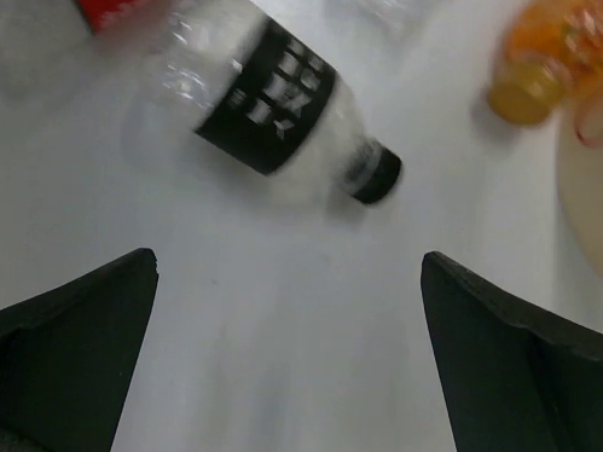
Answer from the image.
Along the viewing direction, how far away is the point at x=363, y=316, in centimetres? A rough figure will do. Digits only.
27
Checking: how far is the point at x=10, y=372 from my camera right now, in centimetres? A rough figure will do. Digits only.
8
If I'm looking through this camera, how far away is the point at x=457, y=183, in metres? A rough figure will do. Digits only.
0.29
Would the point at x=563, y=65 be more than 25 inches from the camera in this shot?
no
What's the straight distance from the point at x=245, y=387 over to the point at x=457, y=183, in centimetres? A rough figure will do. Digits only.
17
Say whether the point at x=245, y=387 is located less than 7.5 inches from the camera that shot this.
no
